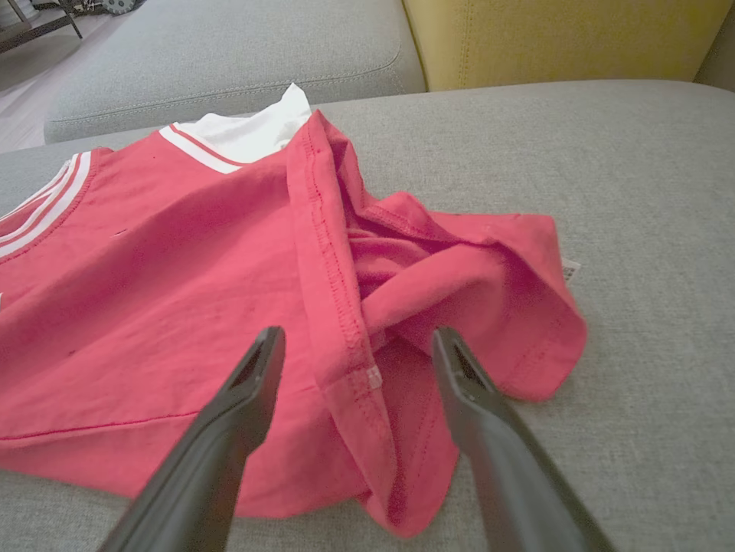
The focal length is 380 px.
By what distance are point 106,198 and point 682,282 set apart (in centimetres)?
34.9

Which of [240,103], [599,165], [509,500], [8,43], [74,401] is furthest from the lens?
[8,43]

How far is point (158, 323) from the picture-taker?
163 mm

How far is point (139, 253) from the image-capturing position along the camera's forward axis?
0.607 feet

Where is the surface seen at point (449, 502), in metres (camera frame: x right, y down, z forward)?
(0.030, 0.084, 0.134)

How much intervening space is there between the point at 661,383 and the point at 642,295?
0.150 feet

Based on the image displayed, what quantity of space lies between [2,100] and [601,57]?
7.188ft

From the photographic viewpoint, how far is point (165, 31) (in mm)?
588

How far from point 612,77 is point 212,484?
54.8 cm

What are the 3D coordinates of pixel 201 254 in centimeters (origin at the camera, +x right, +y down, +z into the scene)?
(-8.3, -1.1, 18.9)

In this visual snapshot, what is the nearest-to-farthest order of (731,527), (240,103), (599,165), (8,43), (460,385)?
(460,385) → (731,527) → (599,165) → (240,103) → (8,43)

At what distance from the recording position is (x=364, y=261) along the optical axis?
15.7 centimetres

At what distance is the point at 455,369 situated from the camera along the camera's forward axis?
0.301ft

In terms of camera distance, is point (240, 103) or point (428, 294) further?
point (240, 103)

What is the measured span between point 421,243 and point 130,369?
0.134 m

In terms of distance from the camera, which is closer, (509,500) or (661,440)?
(509,500)

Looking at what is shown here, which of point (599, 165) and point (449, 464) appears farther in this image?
point (599, 165)

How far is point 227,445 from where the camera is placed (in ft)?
0.233

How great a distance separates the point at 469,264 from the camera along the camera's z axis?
0.132 meters

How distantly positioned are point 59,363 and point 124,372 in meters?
0.042

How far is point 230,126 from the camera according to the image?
1.004 ft

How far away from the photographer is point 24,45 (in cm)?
207.0

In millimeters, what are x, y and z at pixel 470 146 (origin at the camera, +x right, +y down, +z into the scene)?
(73, -91, 279)
